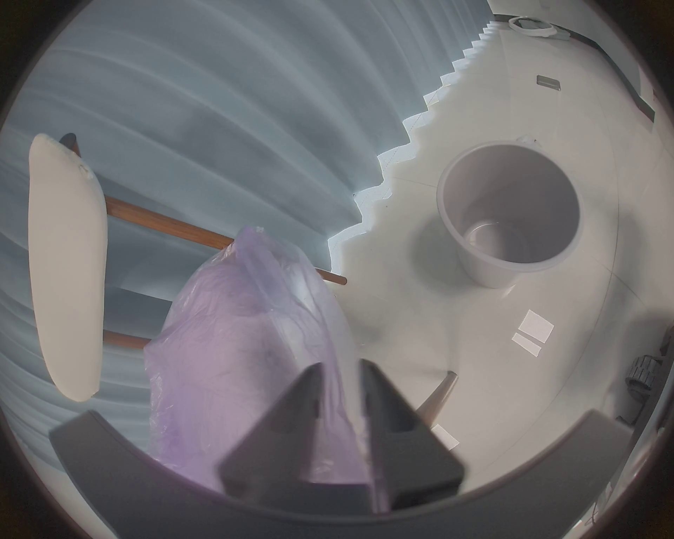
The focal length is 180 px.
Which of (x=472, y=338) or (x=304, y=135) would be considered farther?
(x=304, y=135)

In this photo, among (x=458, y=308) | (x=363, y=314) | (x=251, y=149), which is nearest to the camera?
(x=251, y=149)

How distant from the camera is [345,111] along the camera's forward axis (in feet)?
1.44

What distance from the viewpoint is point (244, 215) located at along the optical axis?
15.04 inches

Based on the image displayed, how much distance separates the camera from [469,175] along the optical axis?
0.847ft

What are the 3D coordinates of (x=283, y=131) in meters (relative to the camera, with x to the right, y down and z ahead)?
(-0.134, -0.347, 0.375)

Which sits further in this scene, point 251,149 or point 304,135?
point 304,135

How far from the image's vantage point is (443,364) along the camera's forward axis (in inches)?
14.30

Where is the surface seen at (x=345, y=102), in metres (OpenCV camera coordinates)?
(0.025, -0.500, 0.422)

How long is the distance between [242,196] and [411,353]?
0.57 meters

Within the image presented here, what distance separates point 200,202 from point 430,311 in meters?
0.58

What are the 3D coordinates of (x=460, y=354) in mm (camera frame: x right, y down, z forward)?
(286, 194, 347)

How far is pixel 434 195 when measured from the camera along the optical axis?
49.2 centimetres

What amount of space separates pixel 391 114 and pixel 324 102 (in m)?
0.27

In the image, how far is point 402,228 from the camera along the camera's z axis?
534mm

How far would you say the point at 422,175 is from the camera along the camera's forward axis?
528 millimetres

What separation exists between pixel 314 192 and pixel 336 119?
196mm

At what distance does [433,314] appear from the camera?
418 millimetres

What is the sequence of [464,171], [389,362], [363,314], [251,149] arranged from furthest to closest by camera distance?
[363,314] > [389,362] > [251,149] > [464,171]

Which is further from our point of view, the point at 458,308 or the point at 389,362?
the point at 389,362

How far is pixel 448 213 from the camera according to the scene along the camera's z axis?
0.850ft

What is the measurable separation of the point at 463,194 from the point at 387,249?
0.29 meters

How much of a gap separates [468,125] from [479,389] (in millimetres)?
806
